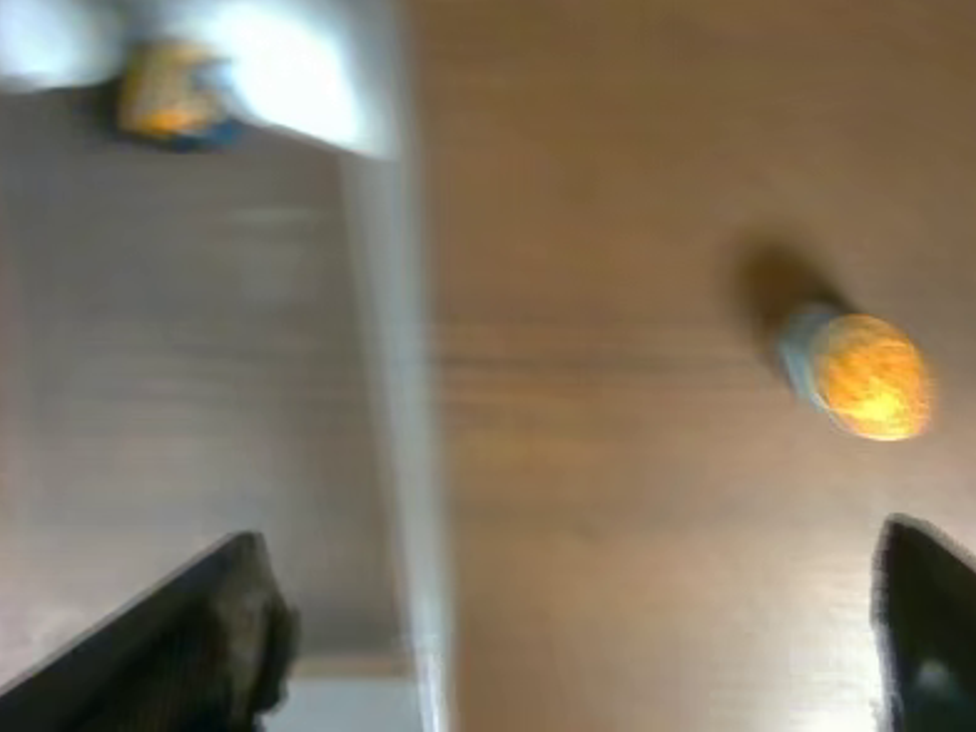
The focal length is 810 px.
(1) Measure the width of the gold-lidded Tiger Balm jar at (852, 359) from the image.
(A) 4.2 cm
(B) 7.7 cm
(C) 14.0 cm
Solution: (A) 4.2 cm
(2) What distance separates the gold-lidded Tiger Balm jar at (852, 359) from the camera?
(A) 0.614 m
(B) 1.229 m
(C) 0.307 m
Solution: (C) 0.307 m
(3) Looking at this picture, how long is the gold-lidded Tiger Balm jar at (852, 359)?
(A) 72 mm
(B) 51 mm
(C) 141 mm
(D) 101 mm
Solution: (A) 72 mm
